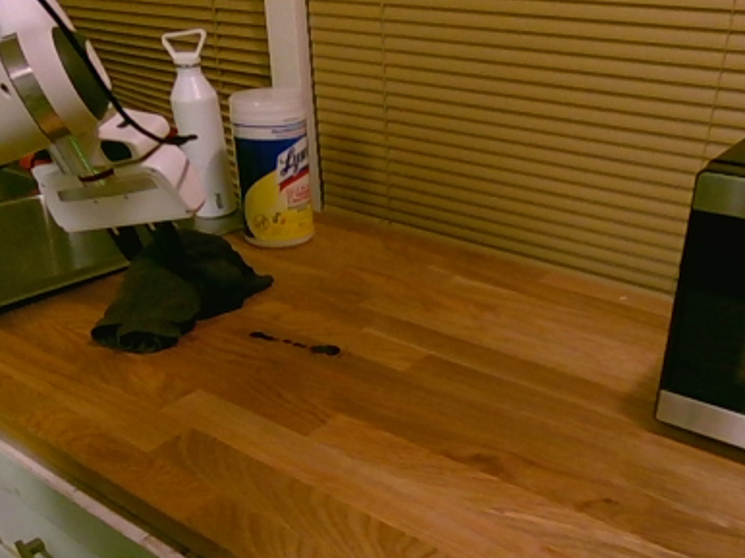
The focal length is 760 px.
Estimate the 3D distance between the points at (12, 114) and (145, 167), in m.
0.142
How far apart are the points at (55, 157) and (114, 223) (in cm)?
9.6
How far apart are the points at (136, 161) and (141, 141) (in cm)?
2.0
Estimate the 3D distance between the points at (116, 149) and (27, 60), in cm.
12.8
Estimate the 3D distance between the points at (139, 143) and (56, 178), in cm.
14.2
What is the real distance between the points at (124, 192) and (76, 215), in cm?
8.5
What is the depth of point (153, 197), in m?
0.827
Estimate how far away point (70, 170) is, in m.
0.801
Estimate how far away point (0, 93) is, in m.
0.659
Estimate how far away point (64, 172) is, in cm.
80.9
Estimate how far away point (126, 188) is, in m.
0.833
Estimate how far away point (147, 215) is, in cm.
84.6
